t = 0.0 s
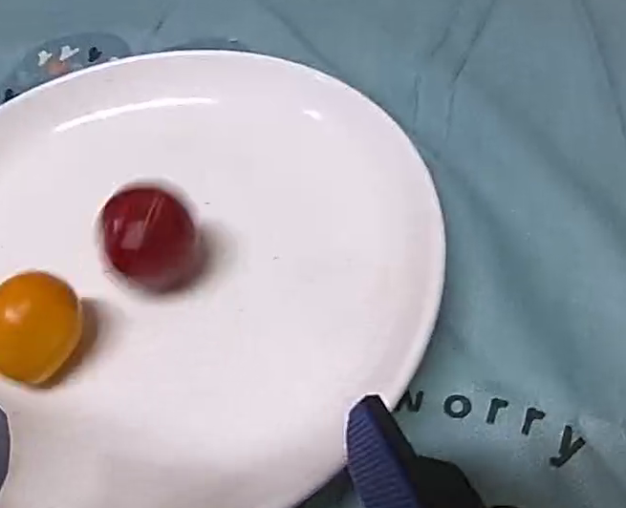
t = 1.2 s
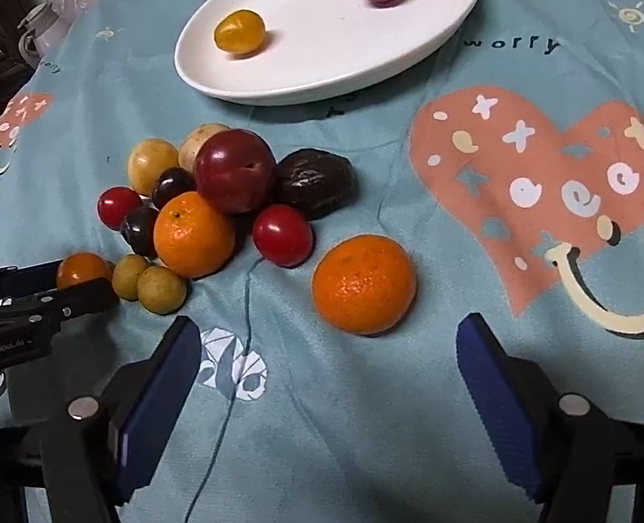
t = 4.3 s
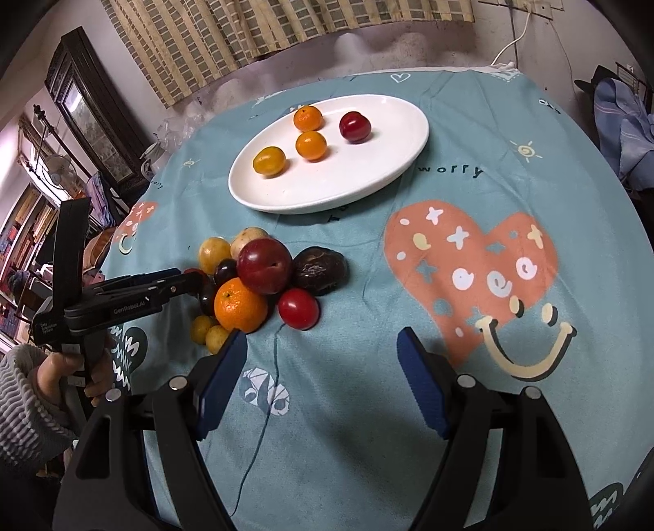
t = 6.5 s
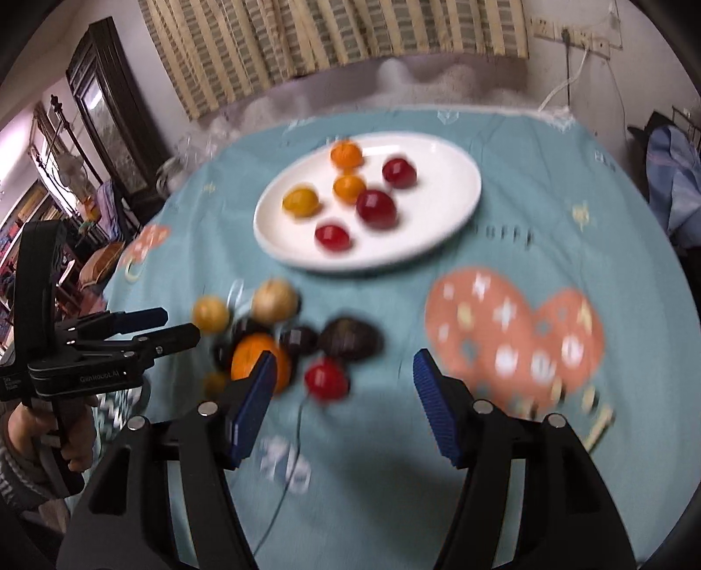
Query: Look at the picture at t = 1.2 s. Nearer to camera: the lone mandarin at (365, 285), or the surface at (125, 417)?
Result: The surface at (125, 417).
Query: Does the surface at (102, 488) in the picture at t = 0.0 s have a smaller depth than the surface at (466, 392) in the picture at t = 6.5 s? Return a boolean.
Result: False
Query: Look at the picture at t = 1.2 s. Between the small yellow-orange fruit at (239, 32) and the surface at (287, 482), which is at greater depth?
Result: The small yellow-orange fruit at (239, 32).
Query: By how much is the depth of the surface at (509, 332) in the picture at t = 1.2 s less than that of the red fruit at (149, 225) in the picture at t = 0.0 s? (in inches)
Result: 1.5 in.
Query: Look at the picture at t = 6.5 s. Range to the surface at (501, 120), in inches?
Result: Approximately 14.1 in.
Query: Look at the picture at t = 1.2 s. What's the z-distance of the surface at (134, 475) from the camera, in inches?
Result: Approximately 2.7 in.
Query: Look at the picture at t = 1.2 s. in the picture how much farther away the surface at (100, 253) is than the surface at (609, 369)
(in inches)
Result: Approximately 5.0 in.
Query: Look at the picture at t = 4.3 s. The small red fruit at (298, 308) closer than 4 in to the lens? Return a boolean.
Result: False
